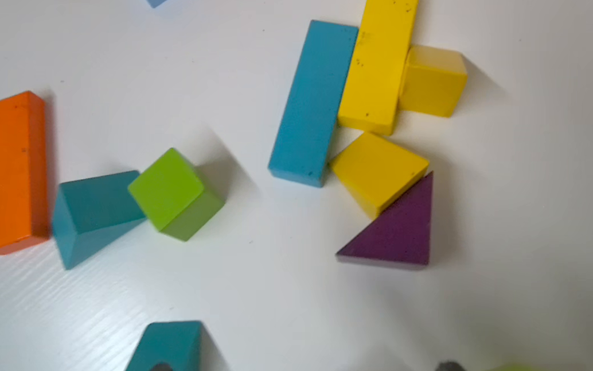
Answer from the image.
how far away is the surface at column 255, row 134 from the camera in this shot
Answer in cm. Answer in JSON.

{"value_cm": 22.7}

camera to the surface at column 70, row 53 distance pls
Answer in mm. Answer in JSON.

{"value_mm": 261}

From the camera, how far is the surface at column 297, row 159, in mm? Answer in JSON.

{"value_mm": 204}

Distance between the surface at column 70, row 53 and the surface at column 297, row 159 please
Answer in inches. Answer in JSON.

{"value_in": 7.1}

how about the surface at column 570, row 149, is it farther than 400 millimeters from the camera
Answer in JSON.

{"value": false}

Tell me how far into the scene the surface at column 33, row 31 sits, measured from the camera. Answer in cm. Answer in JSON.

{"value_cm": 27.1}

